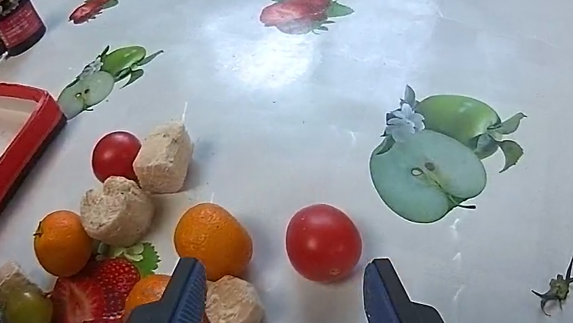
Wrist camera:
Pick the item nearer the photo's left edge: the beige chunk or the green fruit seen at (x=28, y=308)?
(1) the beige chunk
(2) the green fruit

(2)

Reading the scene left to right like a line of text, which comes first, the beige chunk or the green fruit seen at (x=28, y=308)?
(1) the green fruit
(2) the beige chunk

(1)

